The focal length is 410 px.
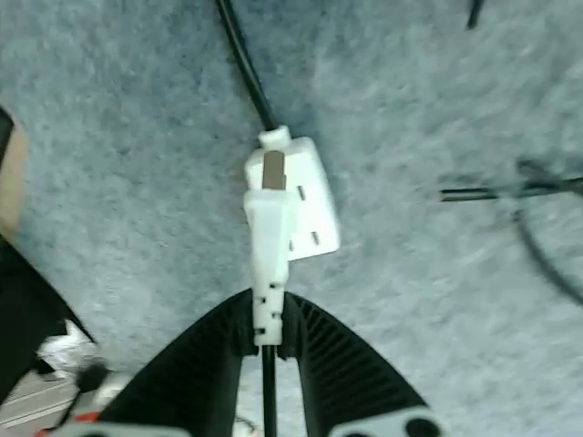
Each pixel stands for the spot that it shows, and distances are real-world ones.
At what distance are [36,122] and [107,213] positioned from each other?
4.8cm

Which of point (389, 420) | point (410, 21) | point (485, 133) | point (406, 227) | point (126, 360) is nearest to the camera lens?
point (389, 420)

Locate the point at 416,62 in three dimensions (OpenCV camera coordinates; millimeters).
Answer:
(43, -58, 152)

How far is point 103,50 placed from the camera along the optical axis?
15.5 cm

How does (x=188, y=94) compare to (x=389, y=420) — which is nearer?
(x=389, y=420)

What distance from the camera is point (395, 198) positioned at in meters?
0.18

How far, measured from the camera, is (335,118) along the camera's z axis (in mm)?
165

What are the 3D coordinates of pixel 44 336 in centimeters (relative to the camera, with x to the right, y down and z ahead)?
(-13.5, 6.1, 21.5)

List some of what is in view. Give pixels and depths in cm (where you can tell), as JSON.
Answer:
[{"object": "white two-prong plug", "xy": [266, 245], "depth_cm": 12.0}, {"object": "grey desk", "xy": [127, 137], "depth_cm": 17.3}, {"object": "white socket", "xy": [309, 208], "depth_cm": 16.8}, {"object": "black socket cord", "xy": [240, 55]}]

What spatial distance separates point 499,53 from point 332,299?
0.443ft

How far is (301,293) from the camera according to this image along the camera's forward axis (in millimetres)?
215

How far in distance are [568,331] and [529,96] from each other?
138mm

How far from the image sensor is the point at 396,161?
17.4cm

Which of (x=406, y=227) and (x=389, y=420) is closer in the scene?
(x=389, y=420)

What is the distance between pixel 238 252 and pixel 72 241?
82 millimetres

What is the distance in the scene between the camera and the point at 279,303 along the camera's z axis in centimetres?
11.7

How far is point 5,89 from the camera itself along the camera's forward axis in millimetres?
164

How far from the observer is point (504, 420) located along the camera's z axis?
0.26 m
